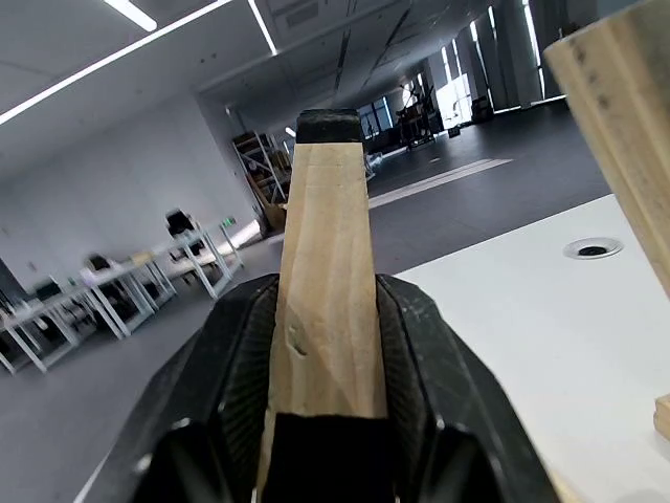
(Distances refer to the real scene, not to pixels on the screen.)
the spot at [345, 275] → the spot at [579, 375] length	26 centimetres
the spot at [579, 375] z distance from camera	25 centimetres
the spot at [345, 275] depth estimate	9 centimetres
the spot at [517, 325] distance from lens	33 centimetres
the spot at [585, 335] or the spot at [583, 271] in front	the spot at [585, 335]
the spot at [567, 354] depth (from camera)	27 centimetres
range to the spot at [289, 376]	7 centimetres
